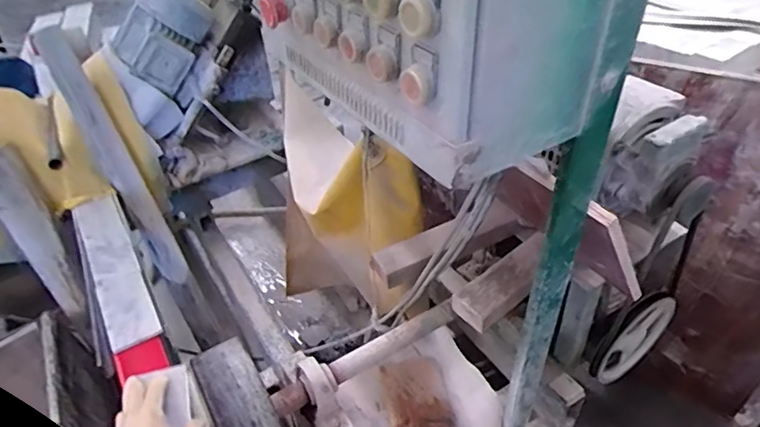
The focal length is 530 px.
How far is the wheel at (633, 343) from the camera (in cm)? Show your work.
Opposite edges: (672, 296), (595, 378)
Physical size ≈ 21.3 cm
Size in the image = sqrt((672 - 595)^2 + (378 - 296)^2) = 112 px
Distance = focal length * physical size / size in the image = 530 * 21.3 / 112 = 100.8 cm
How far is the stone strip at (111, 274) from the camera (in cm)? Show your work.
Opposite edges: (91, 201), (139, 343)
Physical size ≈ 25.0 cm
Size in the image = sqrt((139 - 91)^2 + (343 - 201)^2) = 150 px
Distance = focal length * physical size / size in the image = 530 * 25.0 / 150 = 88.3 cm
